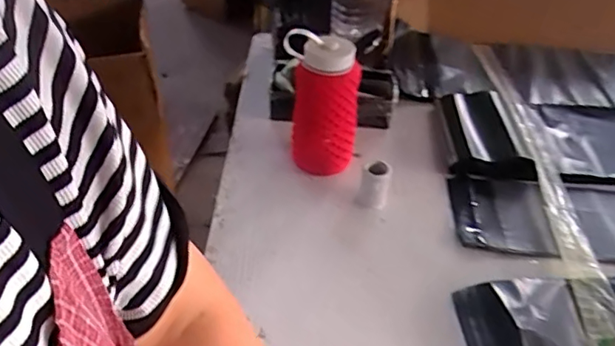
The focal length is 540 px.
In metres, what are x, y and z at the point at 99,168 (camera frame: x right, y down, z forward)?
(-0.105, -0.002, 0.274)

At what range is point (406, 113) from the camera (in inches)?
40.74

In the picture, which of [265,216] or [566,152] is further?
[566,152]

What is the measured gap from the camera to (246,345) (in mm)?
370

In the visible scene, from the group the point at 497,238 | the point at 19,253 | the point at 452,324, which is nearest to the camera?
the point at 19,253

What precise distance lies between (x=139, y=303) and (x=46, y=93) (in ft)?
0.43

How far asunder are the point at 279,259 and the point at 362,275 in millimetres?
115

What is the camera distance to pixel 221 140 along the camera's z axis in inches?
97.49

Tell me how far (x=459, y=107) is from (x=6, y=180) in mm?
876

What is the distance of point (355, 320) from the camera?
652mm

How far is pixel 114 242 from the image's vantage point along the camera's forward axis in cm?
28.3

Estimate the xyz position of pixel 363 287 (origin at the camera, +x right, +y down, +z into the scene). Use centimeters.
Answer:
(7.2, 14.8, 69.5)

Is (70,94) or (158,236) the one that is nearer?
(70,94)

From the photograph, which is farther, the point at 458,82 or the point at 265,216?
the point at 458,82

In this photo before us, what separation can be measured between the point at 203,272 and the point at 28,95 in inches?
7.22

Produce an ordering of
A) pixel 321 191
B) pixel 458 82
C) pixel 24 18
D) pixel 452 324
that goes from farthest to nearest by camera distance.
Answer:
pixel 458 82 → pixel 321 191 → pixel 452 324 → pixel 24 18

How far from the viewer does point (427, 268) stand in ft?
2.37

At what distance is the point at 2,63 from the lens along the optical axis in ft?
0.74

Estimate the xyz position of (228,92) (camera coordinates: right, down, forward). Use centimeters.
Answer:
(-34.8, -35.8, 239.1)

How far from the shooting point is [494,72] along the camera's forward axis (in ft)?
3.81

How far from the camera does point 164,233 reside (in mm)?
335

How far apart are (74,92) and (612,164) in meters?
0.92

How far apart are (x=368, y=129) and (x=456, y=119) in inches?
6.44
